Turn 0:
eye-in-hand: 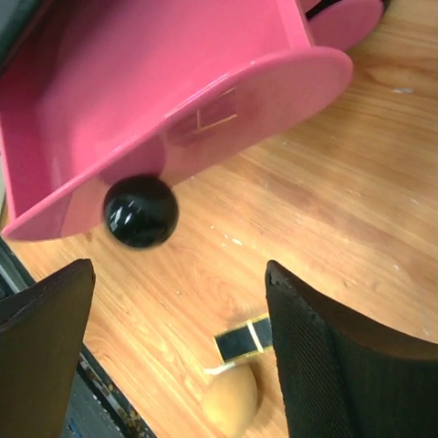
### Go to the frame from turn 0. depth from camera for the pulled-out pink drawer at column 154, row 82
I'd say 7.2 inches.

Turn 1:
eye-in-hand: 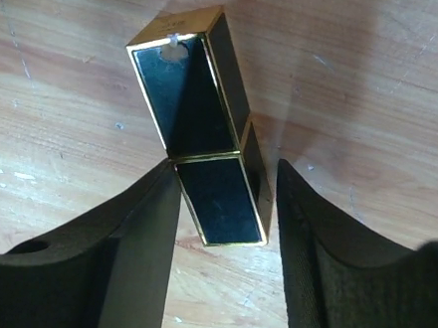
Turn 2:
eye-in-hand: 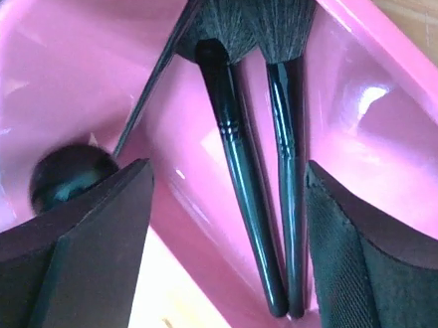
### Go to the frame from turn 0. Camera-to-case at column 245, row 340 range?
Close to 11.0 inches.

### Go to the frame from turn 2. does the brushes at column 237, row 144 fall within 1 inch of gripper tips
No

